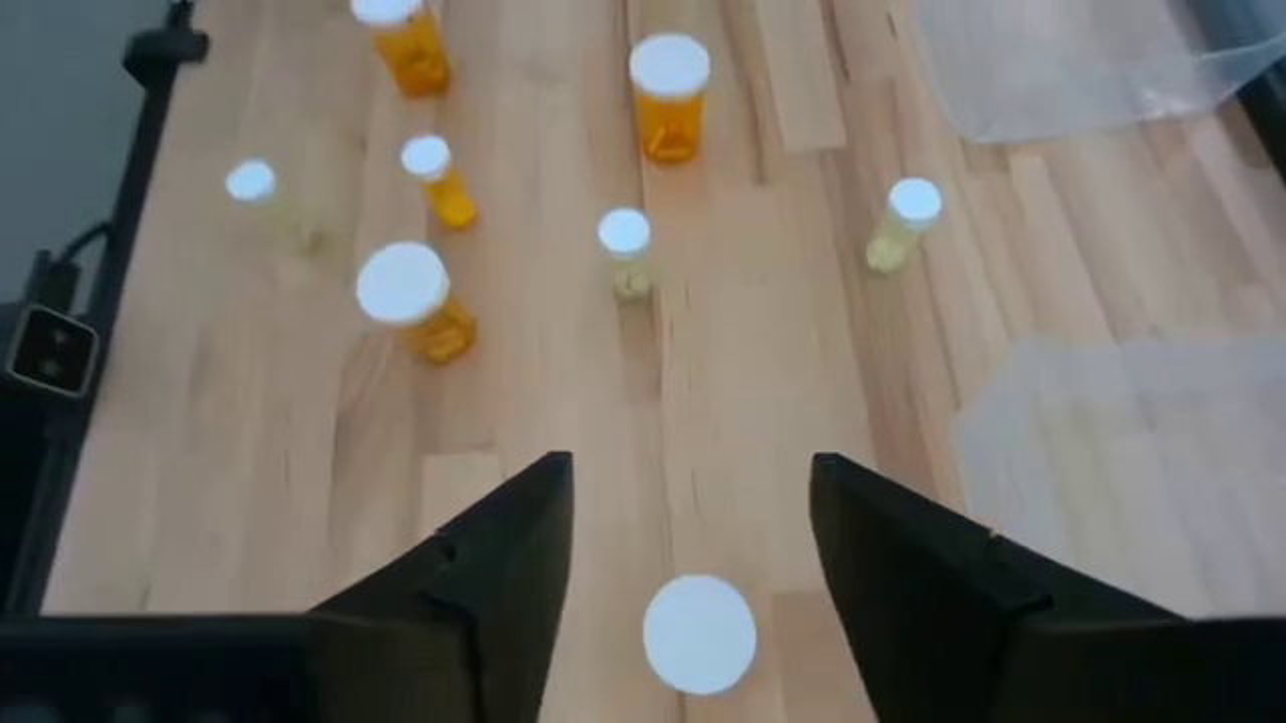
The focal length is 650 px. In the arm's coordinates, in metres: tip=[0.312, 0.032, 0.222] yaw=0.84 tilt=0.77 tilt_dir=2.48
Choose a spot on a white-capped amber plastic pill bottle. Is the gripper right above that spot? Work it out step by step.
White-capped amber plastic pill bottle: at (700, 631)
Where the gripper would land: (693, 578)
Gap right in the picture: about 0.002 m
Gap up in the picture: about -0.021 m
Picture right, in the arm's axes = (cos(yaw), sin(yaw)) = (cos(0.84), sin(0.84)) = (0.667, 0.745)
Picture up, in the arm's axes = (-sin(yaw), cos(yaw)) = (-0.745, 0.667)
Move = gap right * picture right + gap up * picture up = 0.002 * (0.667, 0.745) + (-0.021) * (-0.745, 0.667) = (0.017, -0.013) m
Goal = tip + move = (0.312, 0.032) + (0.017, -0.013) = (0.329, 0.019) m
Length of the move = sqrt(0.017^2 + (-0.013)^2) = 0.021 m
Lined up (within 0.02 m)? 0.021 >= 0.02, so no
